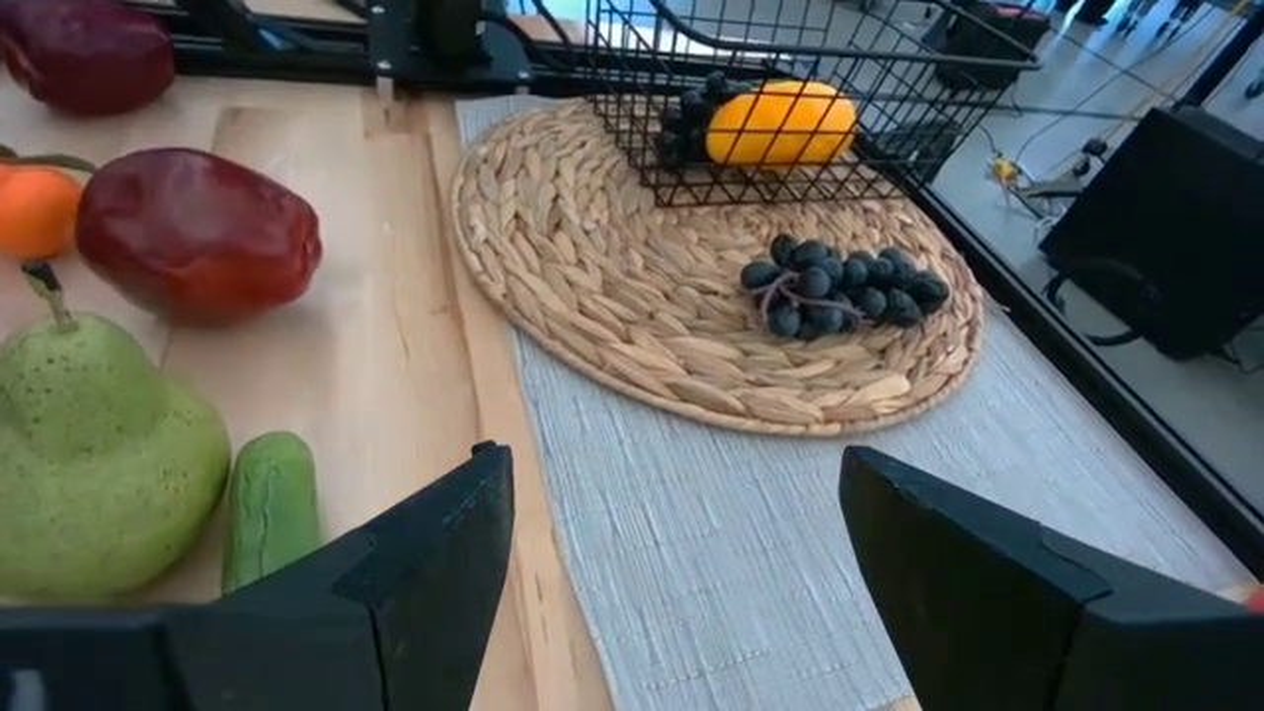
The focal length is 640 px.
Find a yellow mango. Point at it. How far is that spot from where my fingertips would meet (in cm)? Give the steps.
Where the fingertips would meet: pixel (690, 468), depth: about 10.9 cm
Yellow mango: pixel (781, 119), depth: about 42.8 cm
Ahead = object depth - fingertip depth = 42.8 - 10.9 = 31.9 cm
Right of the fingertips: about 9.2 cm
Down from the fingertips: about -17.9 cm
Distance = sqrt(ahead^2 + right^2 + down^2) = sqrt(31.9^2 + 9.2^2 + (-17.9)^2) = 37.7 cm
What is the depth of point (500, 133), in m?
0.468
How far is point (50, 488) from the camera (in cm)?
18.3
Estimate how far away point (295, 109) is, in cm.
45.6
